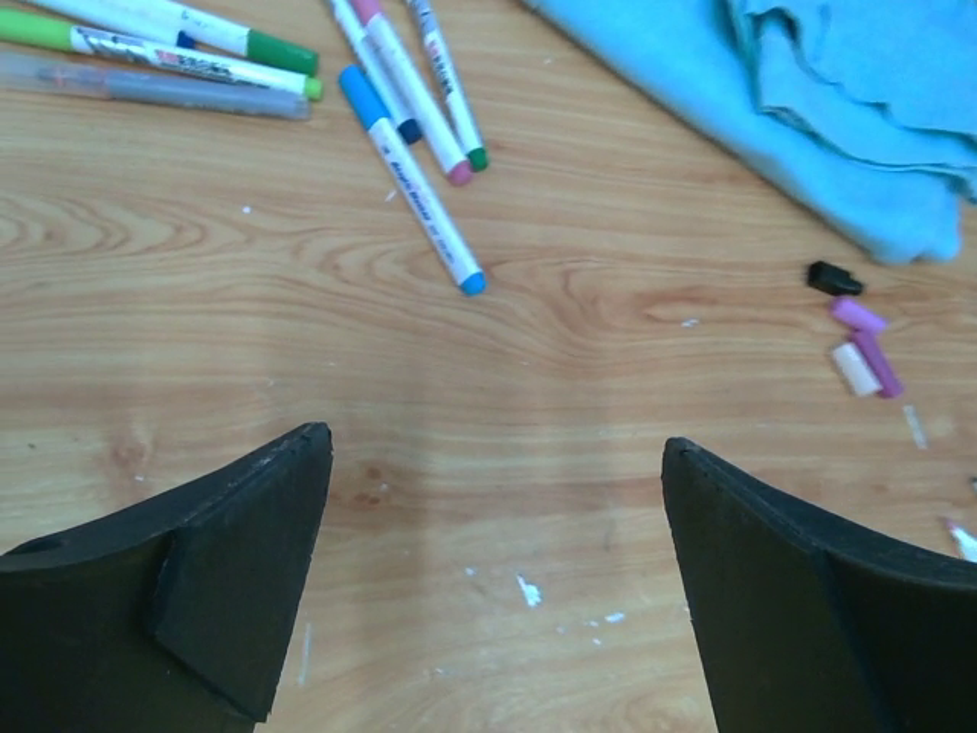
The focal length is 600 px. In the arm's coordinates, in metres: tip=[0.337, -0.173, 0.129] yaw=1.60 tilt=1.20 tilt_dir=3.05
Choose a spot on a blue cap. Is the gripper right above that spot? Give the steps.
Blue cap: at (364, 100)
Where the gripper would land: (419, 492)
Error right in the image ≈ -0.042 m
Error up in the image ≈ 0.177 m
Image right, in the arm's axes = (cos(yaw), sin(yaw)) = (cos(1.60), sin(1.60)) = (-0.029, 1.000)
Image up, in the arm's axes = (-sin(yaw), cos(yaw)) = (-1.000, -0.029)
Move = error right * image right + error up * image up = -0.042 * (-0.029, 1.000) + 0.177 * (-1.000, -0.029) = (-0.176, -0.047) m
Goal = tip + move = (0.337, -0.173) + (-0.176, -0.047) = (0.161, -0.220) m
Length of the move = sqrt((-0.176)^2 + (-0.047)^2) = 0.182 m
Lined up (within 0.02 m)? 0.182 >= 0.02, so no
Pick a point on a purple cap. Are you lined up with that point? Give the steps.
Purple cap: at (849, 312)
Where the gripper would land: (419, 492)
Error right in the image ≈ 0.237 m
Error up in the image ≈ 0.111 m
Image right, in the arm's axes = (cos(yaw), sin(yaw)) = (cos(1.60), sin(1.60)) = (-0.029, 1.000)
Image up, in the arm's axes = (-sin(yaw), cos(yaw)) = (-1.000, -0.029)
Move = error right * image right + error up * image up = 0.237 * (-0.029, 1.000) + 0.111 * (-1.000, -0.029) = (-0.118, 0.234) m
Goal = tip + move = (0.337, -0.173) + (-0.118, 0.234) = (0.219, 0.061) m
Length of the move = sqrt((-0.118)^2 + 0.234^2) = 0.262 m
Lined up (within 0.02 m)? 0.262 >= 0.02, so no
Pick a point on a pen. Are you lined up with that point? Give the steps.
Pen: at (52, 29)
Where the gripper would land: (419, 492)
Error right in the image ≈ -0.167 m
Error up in the image ≈ 0.176 m
Image right, in the arm's axes = (cos(yaw), sin(yaw)) = (cos(1.60), sin(1.60)) = (-0.029, 1.000)
Image up, in the arm's axes = (-sin(yaw), cos(yaw)) = (-1.000, -0.029)
Move = error right * image right + error up * image up = -0.167 * (-0.029, 1.000) + 0.176 * (-1.000, -0.029) = (-0.171, -0.172) m
Goal = tip + move = (0.337, -0.173) + (-0.171, -0.172) = (0.166, -0.345) m
Length of the move = sqrt((-0.171)^2 + (-0.172)^2) = 0.243 m
Lined up (within 0.02 m)? 0.243 >= 0.02, so no
